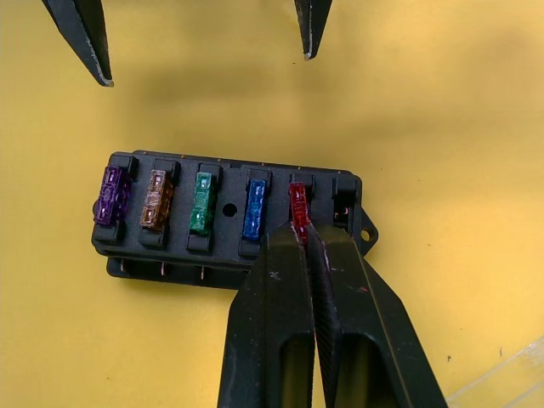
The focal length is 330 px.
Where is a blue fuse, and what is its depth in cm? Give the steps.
Pixel: (257, 186)
Edges: (250, 240), (258, 180)
Span in the image = sqrt((258 - 250)^2 + (240 - 180)^2) = 61 px
Real span ≈ 2.0 cm
Distance = focal length * real span / span in the image = 330 * 2.0 / 61 = 10.8 cm
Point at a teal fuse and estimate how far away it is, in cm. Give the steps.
Pixel: (205, 191)
Edges: (199, 233), (208, 173)
Span in the image = sqrt((208 - 199)^2 + (233 - 173)^2) = 61 px
Real span ≈ 2.0 cm
Distance = focal length * real span / span in the image = 330 * 2.0 / 61 = 10.8 cm
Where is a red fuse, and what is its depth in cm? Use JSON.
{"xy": [297, 190], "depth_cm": 10.9}
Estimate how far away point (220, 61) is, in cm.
15.6
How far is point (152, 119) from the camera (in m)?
0.146
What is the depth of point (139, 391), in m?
0.118
